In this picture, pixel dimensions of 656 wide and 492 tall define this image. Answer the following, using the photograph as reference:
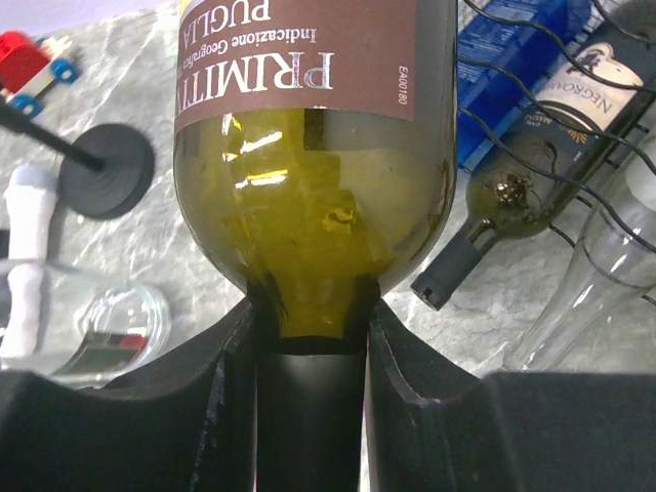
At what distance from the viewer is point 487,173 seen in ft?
1.144

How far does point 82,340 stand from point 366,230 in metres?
0.317

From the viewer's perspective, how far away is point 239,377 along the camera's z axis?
98 mm

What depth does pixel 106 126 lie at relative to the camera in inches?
20.11

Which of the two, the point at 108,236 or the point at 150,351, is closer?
the point at 150,351

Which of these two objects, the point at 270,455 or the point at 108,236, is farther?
the point at 108,236

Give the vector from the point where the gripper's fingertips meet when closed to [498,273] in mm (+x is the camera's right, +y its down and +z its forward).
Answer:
(154, 6, 240)

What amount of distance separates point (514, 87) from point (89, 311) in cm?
39.3

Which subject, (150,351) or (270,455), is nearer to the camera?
(270,455)

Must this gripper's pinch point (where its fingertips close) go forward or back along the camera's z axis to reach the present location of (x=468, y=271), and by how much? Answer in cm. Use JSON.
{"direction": "forward", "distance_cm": 19.0}

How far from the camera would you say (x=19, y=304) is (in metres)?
0.307

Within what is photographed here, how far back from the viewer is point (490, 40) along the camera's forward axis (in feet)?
1.186

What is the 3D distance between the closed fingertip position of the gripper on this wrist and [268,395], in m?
0.042

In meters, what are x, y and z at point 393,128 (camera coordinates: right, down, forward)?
(0.015, -0.027, 0.101)

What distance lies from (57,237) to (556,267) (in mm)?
522

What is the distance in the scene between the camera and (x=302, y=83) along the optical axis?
0.096m

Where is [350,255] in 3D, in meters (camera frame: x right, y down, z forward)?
(0.005, 0.002, 0.107)

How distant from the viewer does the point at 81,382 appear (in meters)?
0.379

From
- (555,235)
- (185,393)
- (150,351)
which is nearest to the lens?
(185,393)

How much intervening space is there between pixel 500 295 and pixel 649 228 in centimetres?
12.1

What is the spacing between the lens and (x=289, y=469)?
11.1cm

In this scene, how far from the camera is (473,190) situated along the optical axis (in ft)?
1.169

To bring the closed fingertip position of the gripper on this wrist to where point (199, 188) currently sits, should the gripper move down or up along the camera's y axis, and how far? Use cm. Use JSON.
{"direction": "up", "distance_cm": 3.2}

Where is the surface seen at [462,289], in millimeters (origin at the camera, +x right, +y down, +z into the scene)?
(120, 39, 393)

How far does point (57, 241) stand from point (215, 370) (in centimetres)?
51.2

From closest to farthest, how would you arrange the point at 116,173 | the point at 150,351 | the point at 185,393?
1. the point at 185,393
2. the point at 150,351
3. the point at 116,173

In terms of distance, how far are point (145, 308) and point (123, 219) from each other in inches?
4.57
